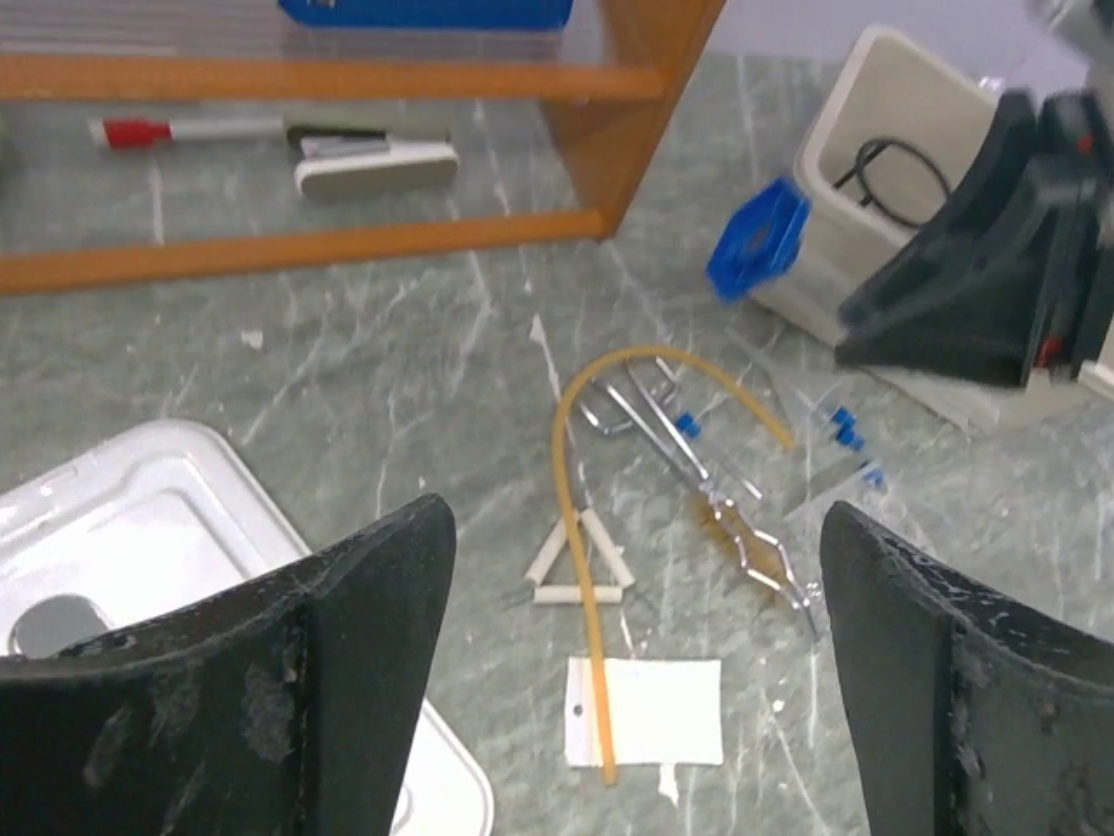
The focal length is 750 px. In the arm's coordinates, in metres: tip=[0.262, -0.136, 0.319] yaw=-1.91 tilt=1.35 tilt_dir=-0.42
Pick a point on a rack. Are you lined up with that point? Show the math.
Rack: pixel (138, 51)
Spot straight below the gripper: (456, 686)
Error right in the picture: about -0.191 m
Error up in the picture: about 0.246 m
Picture right, in the arm's axes = (cos(yaw), sin(yaw)) = (cos(-1.91), sin(-1.91)) = (-0.333, -0.943)
Picture up, in the arm's axes = (-sin(yaw), cos(yaw)) = (0.943, -0.333)
Move = error right * picture right + error up * picture up = -0.191 * (-0.333, -0.943) + 0.246 * (0.943, -0.333) = (0.296, 0.098) m
New position = tip + move = (0.262, -0.136) + (0.296, 0.098) = (0.558, -0.038) m
Length of the move = sqrt(0.296^2 + 0.098^2) = 0.312 m
Lined up (within 0.02 m)? 0.312 >= 0.02, so no
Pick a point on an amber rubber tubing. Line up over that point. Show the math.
Amber rubber tubing: pixel (634, 352)
Spot straight below the gripper: (456, 686)
Error right in the picture: about 0.095 m
Error up in the picture: about 0.235 m
Picture right, in the arm's axes = (cos(yaw), sin(yaw)) = (cos(-1.91), sin(-1.91)) = (-0.333, -0.943)
Picture up, in the arm's axes = (-sin(yaw), cos(yaw)) = (0.943, -0.333)
Move = error right * picture right + error up * picture up = 0.095 * (-0.333, -0.943) + 0.235 * (0.943, -0.333) = (0.190, -0.168) m
New position = tip + move = (0.262, -0.136) + (0.190, -0.168) = (0.452, -0.304) m
Length of the move = sqrt(0.190^2 + (-0.168)^2) = 0.254 m
Lined up before moving (within 0.02 m)? 0.254 >= 0.02, so no
